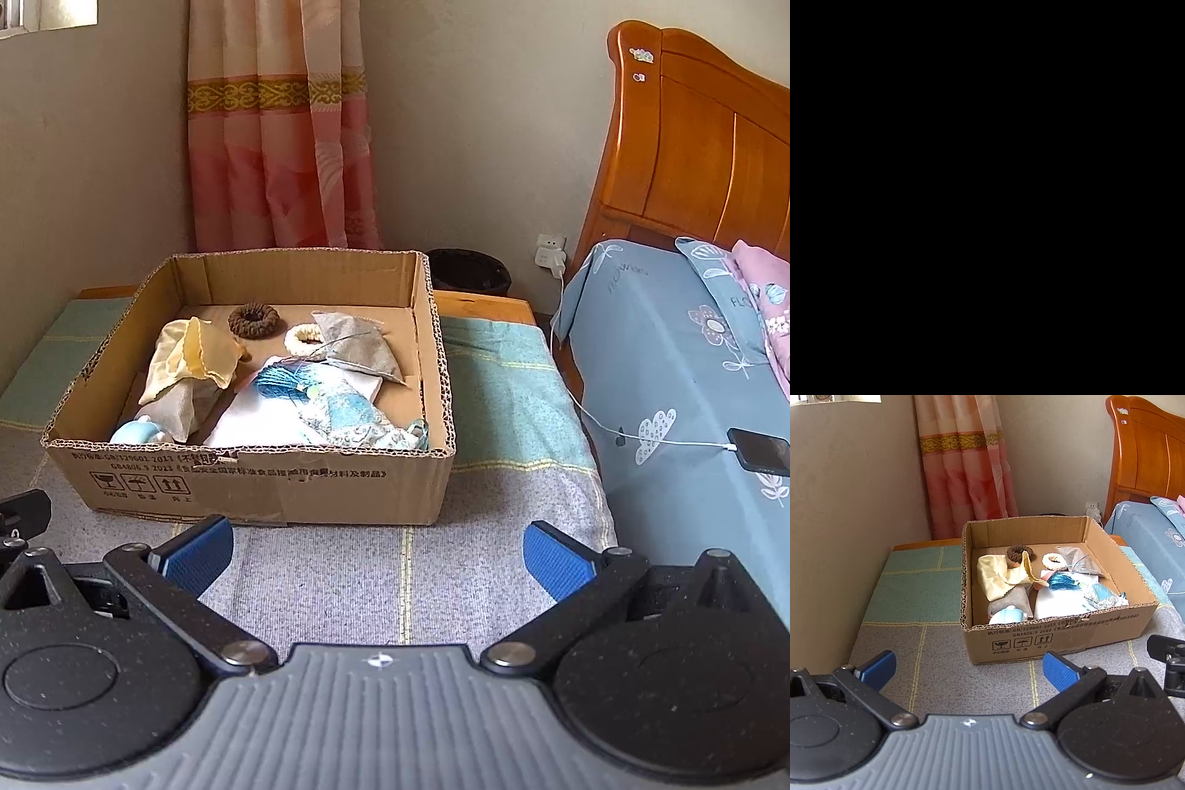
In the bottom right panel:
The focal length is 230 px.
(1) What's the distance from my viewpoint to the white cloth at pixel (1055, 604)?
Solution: 313 millimetres
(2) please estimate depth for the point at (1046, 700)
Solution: 241 millimetres
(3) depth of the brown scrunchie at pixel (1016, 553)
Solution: 418 millimetres
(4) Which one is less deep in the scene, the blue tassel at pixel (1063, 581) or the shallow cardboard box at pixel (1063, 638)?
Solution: the shallow cardboard box
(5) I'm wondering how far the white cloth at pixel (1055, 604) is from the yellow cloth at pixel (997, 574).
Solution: 96 millimetres
